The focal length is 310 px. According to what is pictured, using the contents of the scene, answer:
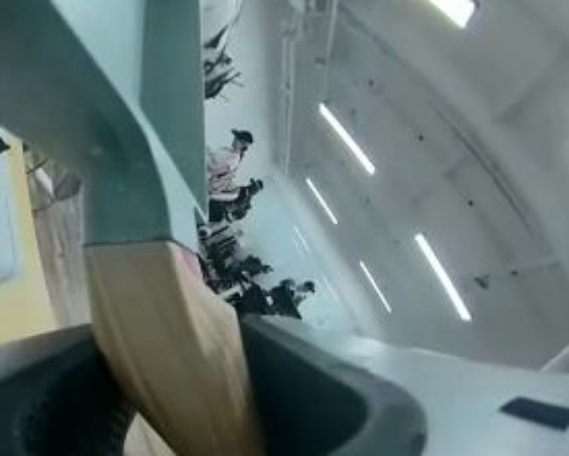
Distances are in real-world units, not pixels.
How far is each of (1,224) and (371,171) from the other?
4.455 m

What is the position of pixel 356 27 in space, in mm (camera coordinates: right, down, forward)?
(997, -2306, 3396)

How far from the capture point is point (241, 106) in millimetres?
5095

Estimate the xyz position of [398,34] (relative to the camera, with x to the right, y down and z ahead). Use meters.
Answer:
(1.319, -1.949, 3.015)

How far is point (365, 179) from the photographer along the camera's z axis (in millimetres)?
5976

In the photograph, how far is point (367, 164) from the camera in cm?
434.2

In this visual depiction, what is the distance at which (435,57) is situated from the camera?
283.0 cm

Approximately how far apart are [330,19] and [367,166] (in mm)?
1983

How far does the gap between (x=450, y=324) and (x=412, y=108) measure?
3595mm

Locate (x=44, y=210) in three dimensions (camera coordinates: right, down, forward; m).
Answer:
(-1.415, -0.059, 1.507)

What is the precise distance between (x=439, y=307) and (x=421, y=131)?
312.9cm

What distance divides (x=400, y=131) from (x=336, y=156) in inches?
83.79

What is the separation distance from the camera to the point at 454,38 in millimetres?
2489

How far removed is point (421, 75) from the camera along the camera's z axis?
316.7 cm

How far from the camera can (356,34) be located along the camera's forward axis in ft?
11.421

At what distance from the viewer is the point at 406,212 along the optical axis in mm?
5370

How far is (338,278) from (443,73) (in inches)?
171.46

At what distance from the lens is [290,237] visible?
6482 mm
